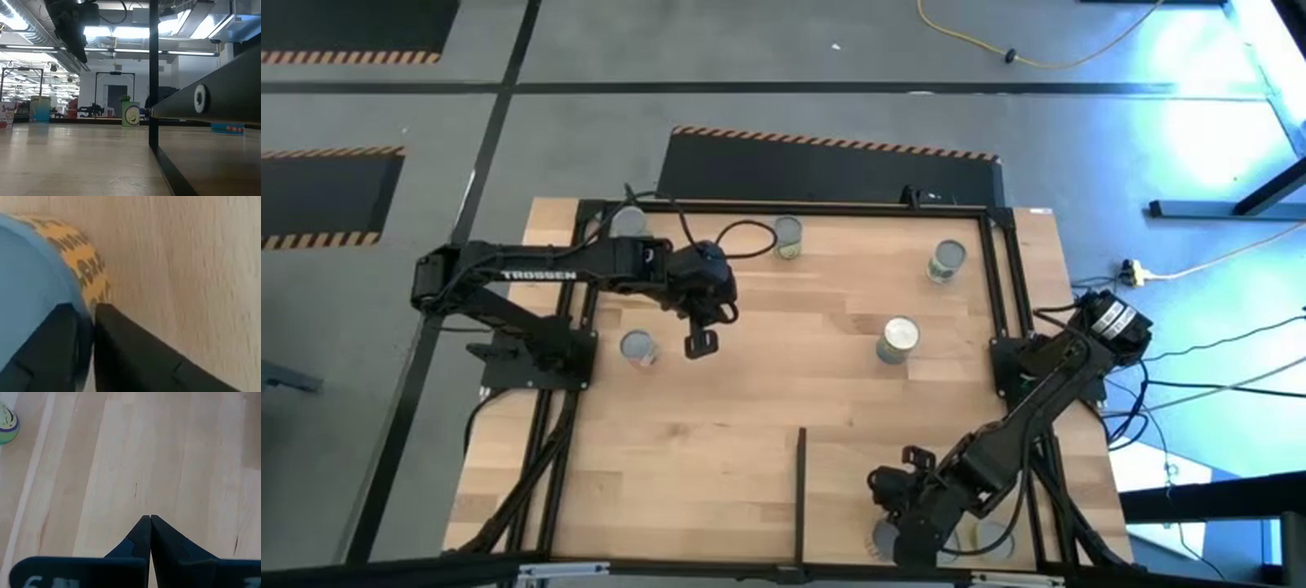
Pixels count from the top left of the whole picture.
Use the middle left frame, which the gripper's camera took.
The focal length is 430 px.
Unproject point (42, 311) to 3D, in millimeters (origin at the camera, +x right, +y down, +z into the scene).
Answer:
(-24, 5, 113)

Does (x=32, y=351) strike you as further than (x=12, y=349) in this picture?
No

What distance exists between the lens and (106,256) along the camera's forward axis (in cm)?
15.6

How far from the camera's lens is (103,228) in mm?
154

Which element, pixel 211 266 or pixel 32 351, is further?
pixel 211 266

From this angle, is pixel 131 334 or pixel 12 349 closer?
pixel 131 334

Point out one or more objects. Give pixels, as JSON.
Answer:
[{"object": "grey-topped can", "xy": [68, 299]}]

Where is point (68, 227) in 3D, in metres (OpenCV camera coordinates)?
(-0.022, -0.023, 0.147)

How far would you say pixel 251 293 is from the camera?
150mm

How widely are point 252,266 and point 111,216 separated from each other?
0.049 meters

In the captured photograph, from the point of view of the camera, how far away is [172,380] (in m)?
0.069

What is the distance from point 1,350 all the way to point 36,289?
21 millimetres

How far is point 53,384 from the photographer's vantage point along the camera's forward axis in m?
0.064

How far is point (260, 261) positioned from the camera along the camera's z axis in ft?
0.487

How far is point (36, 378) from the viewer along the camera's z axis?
2.58 inches

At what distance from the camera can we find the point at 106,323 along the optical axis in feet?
0.299
